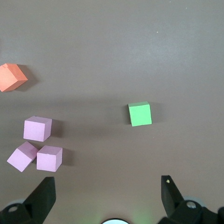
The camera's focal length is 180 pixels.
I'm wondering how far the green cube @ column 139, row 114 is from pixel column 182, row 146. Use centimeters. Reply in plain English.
A string stretched from pixel column 182, row 146 to the green cube @ column 139, row 114 would measure 20.4 cm.
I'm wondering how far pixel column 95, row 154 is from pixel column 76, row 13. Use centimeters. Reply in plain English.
A string stretched from pixel column 76, row 13 to pixel column 95, row 154 would measure 44.8 cm.
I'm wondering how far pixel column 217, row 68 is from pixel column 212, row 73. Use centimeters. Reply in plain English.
A string stretched from pixel column 212, row 73 to pixel column 217, row 68 would measure 1.9 cm.
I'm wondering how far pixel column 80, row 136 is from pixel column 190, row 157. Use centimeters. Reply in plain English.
A string stretched from pixel column 190, row 157 to pixel column 80, row 136 would measure 38.1 cm.
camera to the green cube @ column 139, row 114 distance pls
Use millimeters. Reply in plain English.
Relative to the camera, the green cube @ column 139, row 114 sits at a depth of 524 mm.
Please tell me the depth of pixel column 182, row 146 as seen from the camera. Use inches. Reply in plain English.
Pixel column 182, row 146 sits 23.4 in from the camera.
